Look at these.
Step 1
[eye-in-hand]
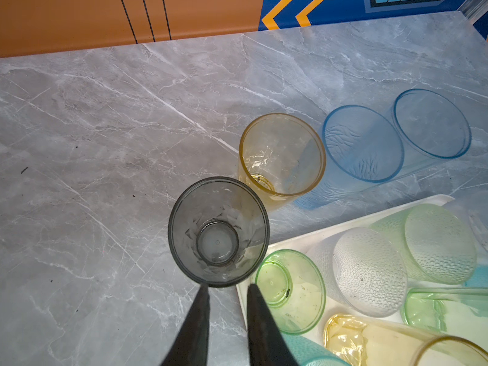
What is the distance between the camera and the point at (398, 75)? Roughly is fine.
46 cm.
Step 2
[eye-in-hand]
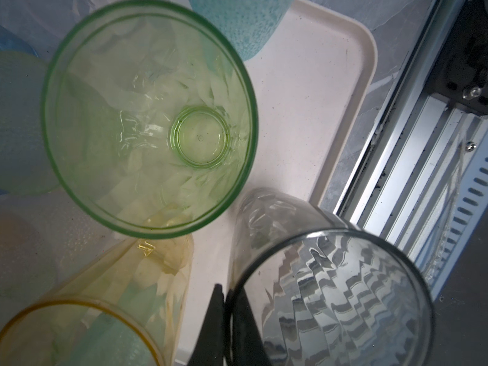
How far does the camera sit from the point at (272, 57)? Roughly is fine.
20 cm.
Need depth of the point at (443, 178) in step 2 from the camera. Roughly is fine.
24 cm.
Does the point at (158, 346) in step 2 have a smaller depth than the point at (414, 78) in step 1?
Yes.
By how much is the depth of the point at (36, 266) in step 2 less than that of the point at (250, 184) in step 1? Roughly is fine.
7 cm.
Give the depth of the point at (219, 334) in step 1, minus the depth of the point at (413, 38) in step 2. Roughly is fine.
5 cm.
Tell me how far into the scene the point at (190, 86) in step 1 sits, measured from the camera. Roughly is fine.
38 cm.
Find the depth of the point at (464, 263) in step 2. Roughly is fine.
25 cm.
